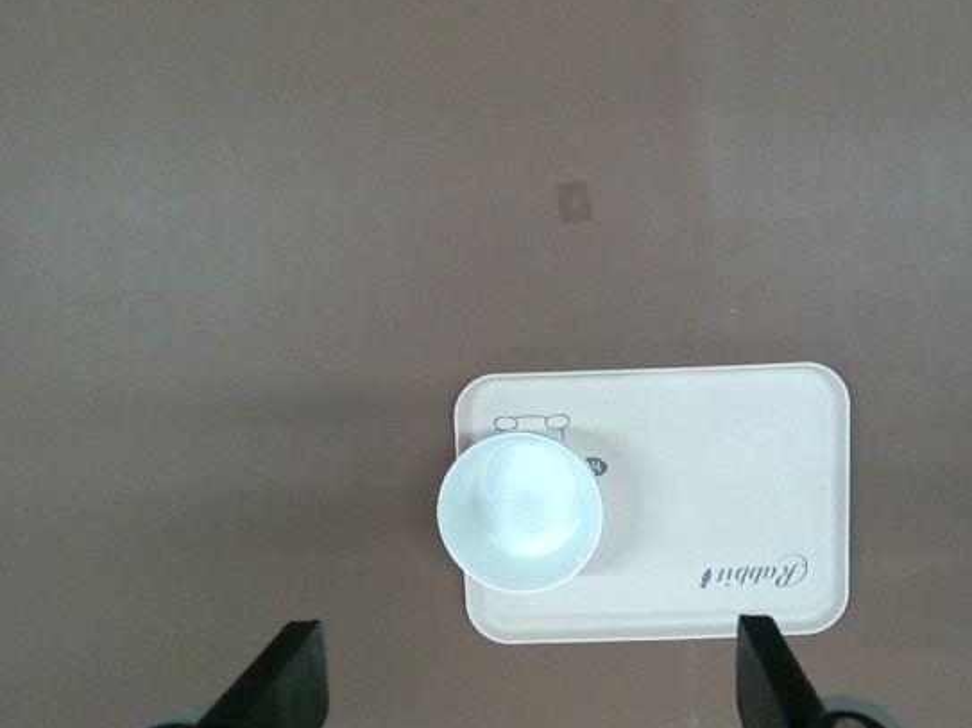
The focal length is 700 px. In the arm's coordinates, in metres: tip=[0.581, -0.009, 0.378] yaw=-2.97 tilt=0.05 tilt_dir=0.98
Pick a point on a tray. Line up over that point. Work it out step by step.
Tray: at (722, 467)
Going straight down, the gripper lands at: (582, 387)
Offset right in the image ≈ 0.108 m
Offset up in the image ≈ -0.065 m
Image right, in the arm's axes = (cos(yaw), sin(yaw)) = (cos(-2.97), sin(-2.97)) = (-0.985, -0.171)
Image up, in the arm's axes = (-sin(yaw), cos(yaw)) = (0.171, -0.985)
Move = offset right × image right + offset up × image up = 0.108 × (-0.985, -0.171) + (-0.065) × (0.171, -0.985) = (-0.117, 0.046) m
Target = tip + move = (0.581, -0.009) + (-0.117, 0.046) = (0.464, 0.037) m
Length of the move = √((-0.117)² + 0.046²) = 0.126 m
Lined up to begin with (within 0.02 m)? 0.126 ≥ 0.02, so no
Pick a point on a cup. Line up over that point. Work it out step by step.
Cup: at (520, 499)
Going straight down, the gripper lands at: (582, 387)
Offset right in the image ≈ -0.050 m
Offset up in the image ≈ -0.085 m
Image right, in the arm's axes = (cos(yaw), sin(yaw)) = (cos(-2.97), sin(-2.97)) = (-0.985, -0.171)
Image up, in the arm's axes = (-sin(yaw), cos(yaw)) = (0.171, -0.985)
Move = offset right × image right + offset up × image up = -0.050 × (-0.985, -0.171) + (-0.085) × (0.171, -0.985) = (0.035, 0.092) m
Target = tip + move = (0.581, -0.009) + (0.035, 0.092) = (0.616, 0.083) m
Length of the move = √(0.035² + 0.092²) = 0.098 m
Lined up to begin with (within 0.02 m)? 0.098 ≥ 0.02, so no
